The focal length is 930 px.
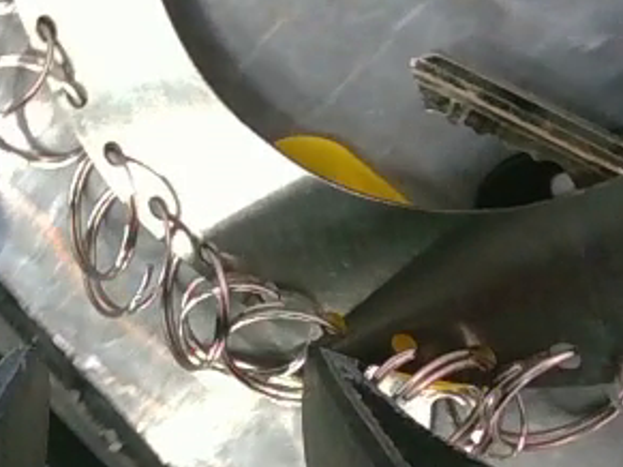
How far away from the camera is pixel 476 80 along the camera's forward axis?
132 mm

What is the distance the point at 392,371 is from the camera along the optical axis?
14.5 cm

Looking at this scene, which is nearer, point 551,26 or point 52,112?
point 551,26

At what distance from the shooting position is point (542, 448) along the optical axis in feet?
0.488

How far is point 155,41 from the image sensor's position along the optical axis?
142mm

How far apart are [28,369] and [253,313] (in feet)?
0.127

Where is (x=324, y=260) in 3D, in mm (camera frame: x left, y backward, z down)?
(-2, -145, 4)

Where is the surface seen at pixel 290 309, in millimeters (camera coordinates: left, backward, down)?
(4, -149, 12)

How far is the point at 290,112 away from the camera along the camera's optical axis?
14.3cm

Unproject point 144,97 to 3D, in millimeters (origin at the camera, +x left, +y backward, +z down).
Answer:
(27, -146, -22)

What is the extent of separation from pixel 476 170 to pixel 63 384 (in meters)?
0.100

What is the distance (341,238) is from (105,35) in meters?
0.049

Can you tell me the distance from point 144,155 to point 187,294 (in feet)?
0.085

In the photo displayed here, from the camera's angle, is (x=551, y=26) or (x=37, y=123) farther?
(x=37, y=123)

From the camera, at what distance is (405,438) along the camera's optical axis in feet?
0.351

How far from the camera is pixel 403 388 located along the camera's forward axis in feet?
0.477

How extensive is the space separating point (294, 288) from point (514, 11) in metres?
0.053

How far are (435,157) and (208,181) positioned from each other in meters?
0.036

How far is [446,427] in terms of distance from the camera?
0.481 ft

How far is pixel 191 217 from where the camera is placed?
0.151m

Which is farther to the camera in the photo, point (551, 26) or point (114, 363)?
point (114, 363)
